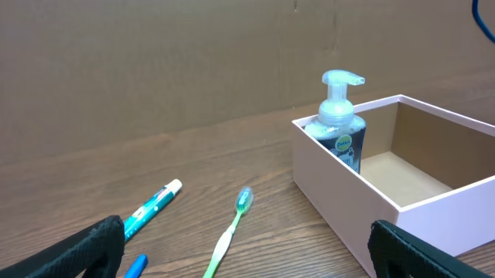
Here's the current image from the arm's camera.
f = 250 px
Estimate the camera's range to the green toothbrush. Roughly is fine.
about 345 millimeters
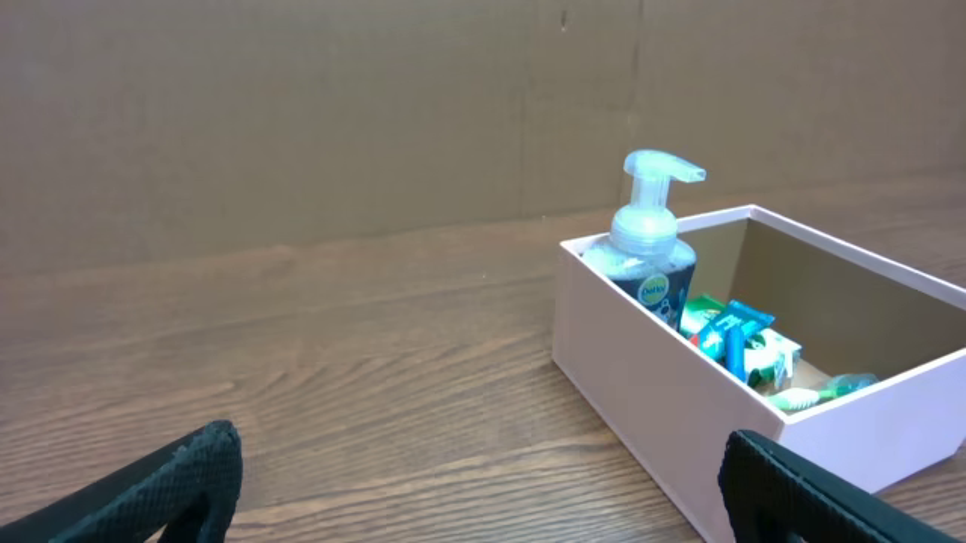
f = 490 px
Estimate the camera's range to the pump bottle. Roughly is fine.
about 316 millimeters
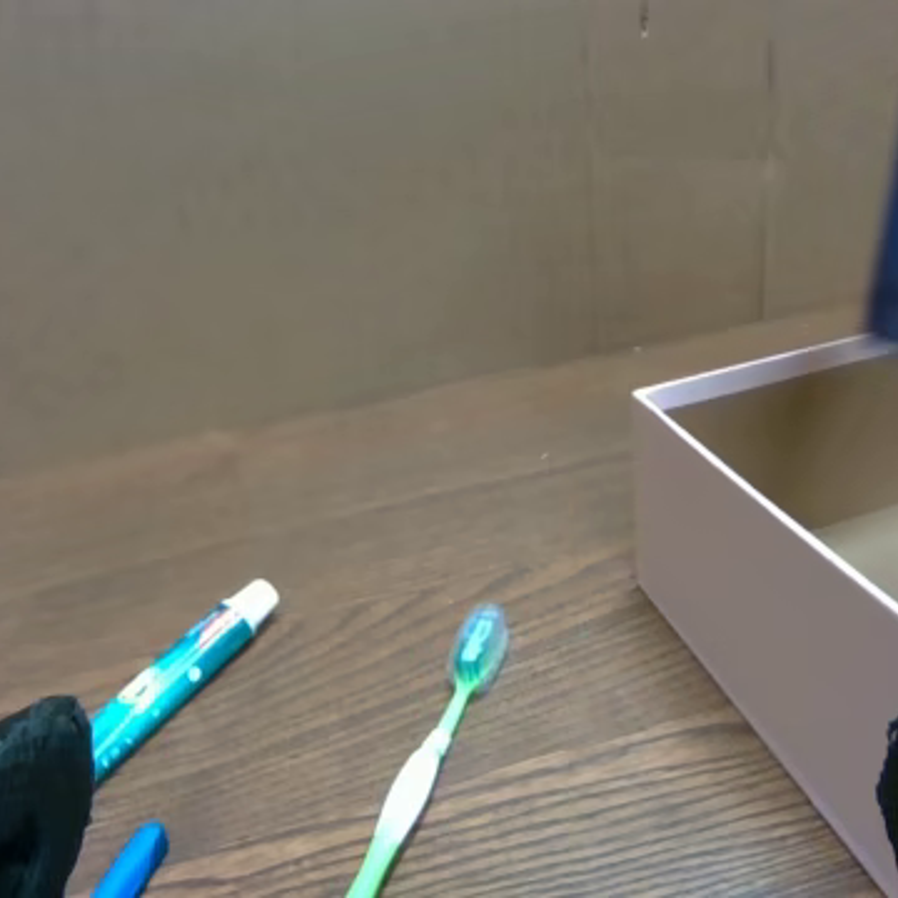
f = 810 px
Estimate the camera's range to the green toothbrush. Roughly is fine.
about 345 millimeters
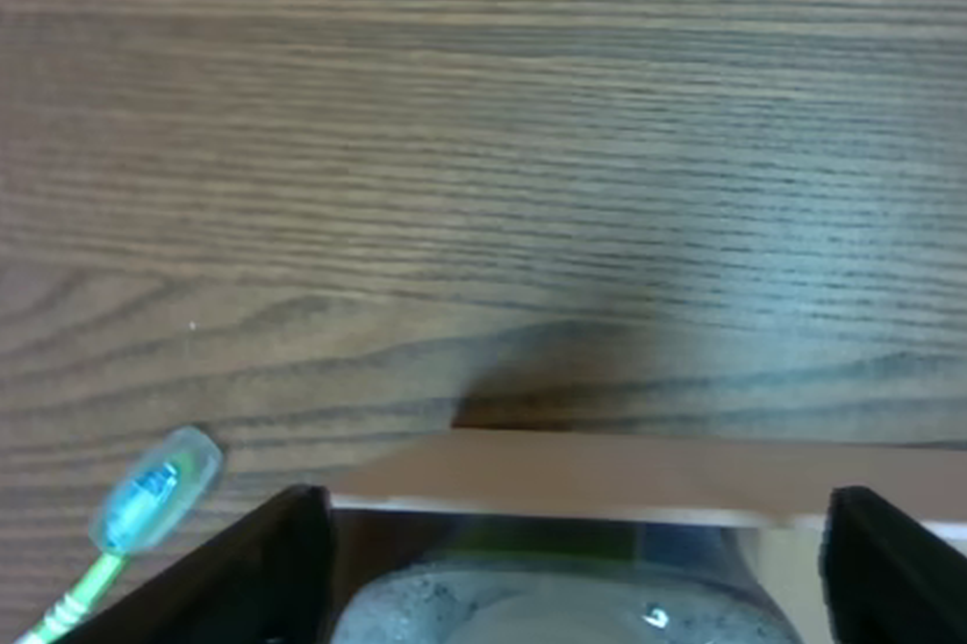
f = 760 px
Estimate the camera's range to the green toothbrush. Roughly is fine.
about 219 millimeters
